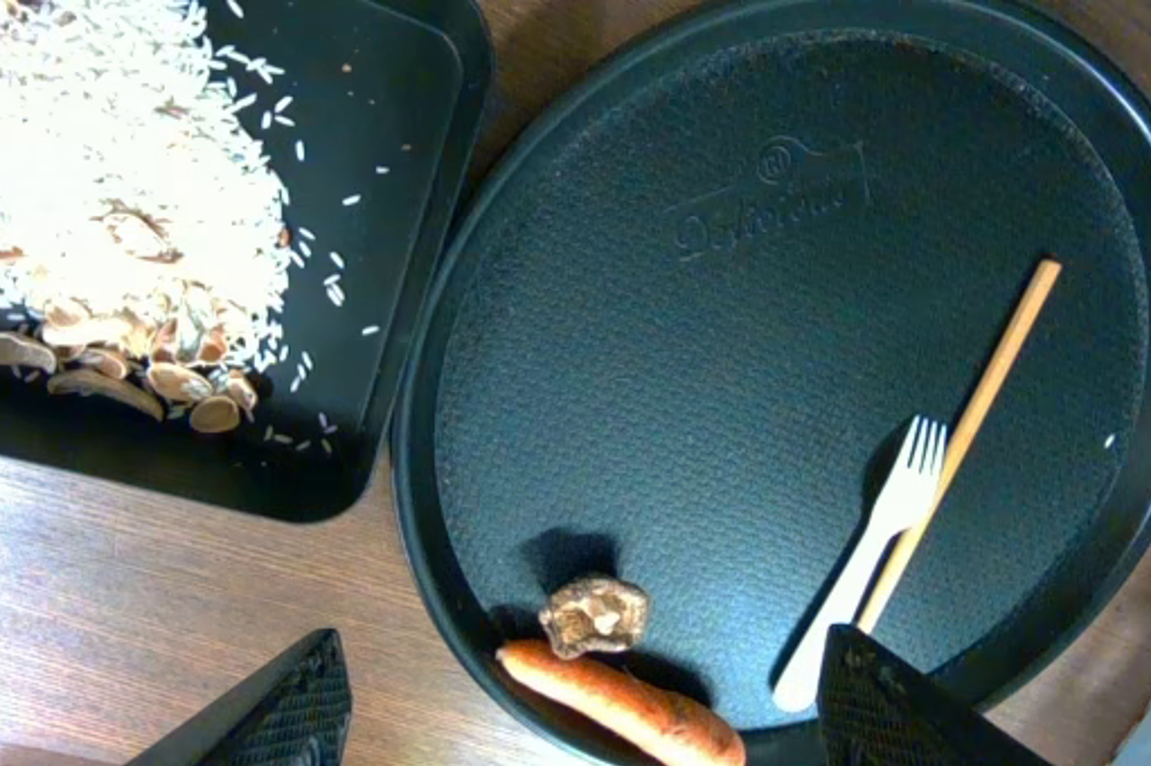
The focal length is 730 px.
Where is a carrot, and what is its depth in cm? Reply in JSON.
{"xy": [656, 717], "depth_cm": 33.3}
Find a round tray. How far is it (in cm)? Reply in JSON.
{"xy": [764, 221], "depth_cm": 29.2}
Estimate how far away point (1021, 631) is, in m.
0.379
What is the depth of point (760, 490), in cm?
33.1
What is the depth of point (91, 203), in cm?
24.6
